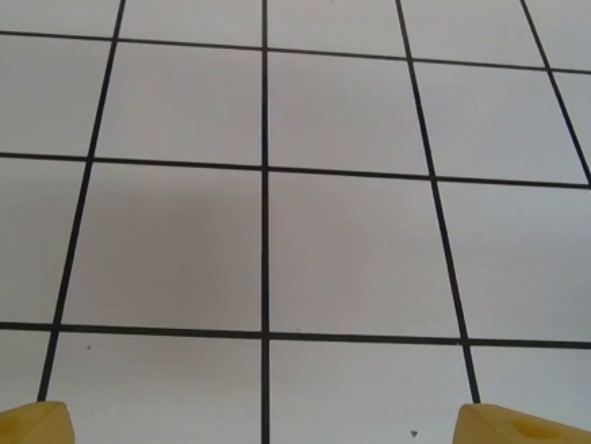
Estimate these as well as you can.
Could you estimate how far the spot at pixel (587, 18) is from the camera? 42.6 cm
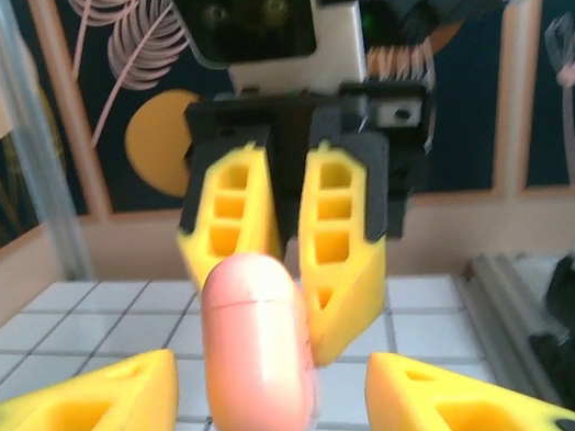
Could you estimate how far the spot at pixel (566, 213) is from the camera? 68.9 cm
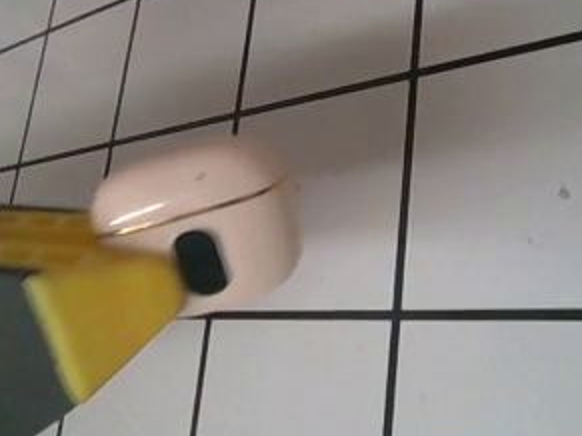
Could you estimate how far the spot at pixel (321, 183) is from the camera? 34.5 cm
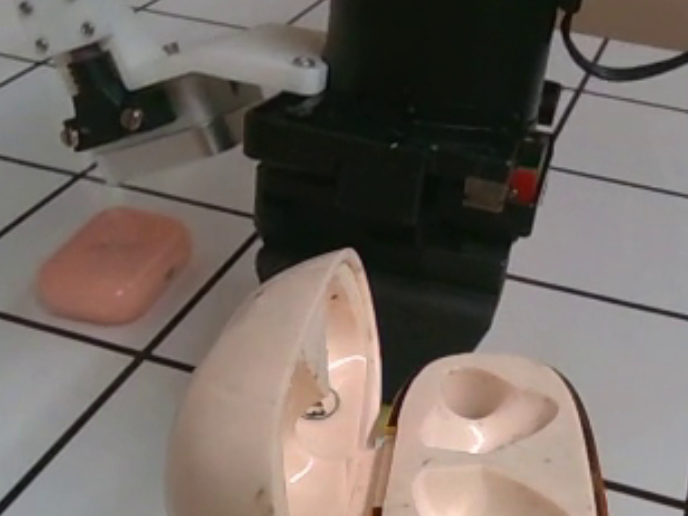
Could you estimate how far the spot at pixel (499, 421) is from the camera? 9.7 cm
